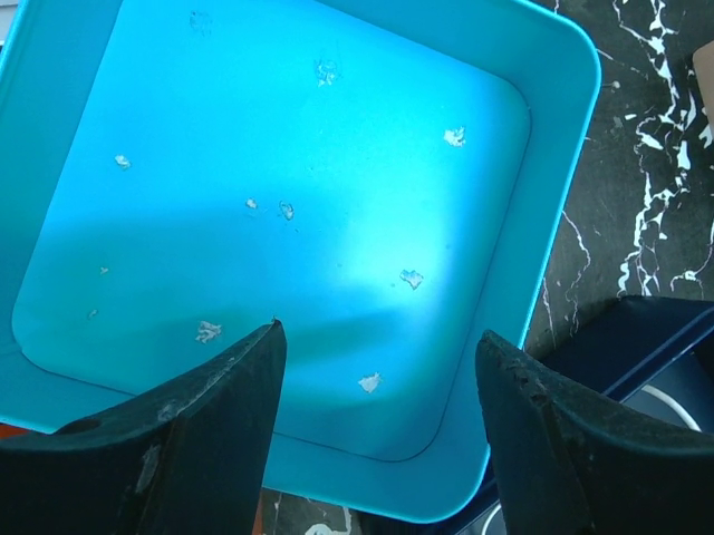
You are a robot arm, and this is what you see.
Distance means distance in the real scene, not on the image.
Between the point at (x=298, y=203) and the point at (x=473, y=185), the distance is 80mm.
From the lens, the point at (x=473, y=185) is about 219mm away.
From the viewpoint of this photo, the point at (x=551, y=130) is 195mm away.
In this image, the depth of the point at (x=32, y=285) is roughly 197mm.
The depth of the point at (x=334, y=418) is 212mm.
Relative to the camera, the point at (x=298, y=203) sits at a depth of 210mm.
